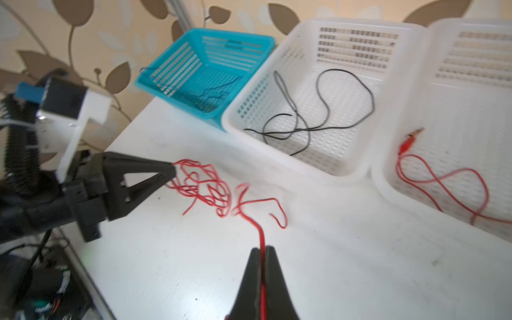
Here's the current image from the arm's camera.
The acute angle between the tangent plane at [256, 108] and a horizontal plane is 77°.
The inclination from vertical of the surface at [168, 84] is 12°.
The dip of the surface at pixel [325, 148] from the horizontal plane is 2°.
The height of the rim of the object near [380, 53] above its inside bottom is 101 millimeters.
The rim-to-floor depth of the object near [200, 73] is 102 millimeters.
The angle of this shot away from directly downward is 34°.
